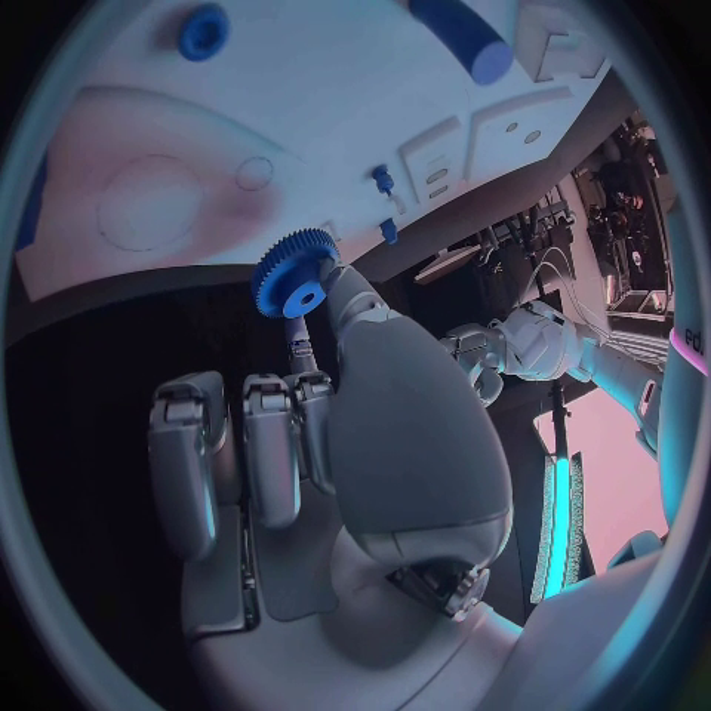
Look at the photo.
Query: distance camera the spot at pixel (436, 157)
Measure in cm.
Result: 13.0
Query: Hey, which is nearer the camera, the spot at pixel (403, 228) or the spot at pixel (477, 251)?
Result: spot at pixel (403, 228)
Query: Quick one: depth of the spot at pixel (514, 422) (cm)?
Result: 186.5
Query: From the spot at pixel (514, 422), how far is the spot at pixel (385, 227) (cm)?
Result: 264.4
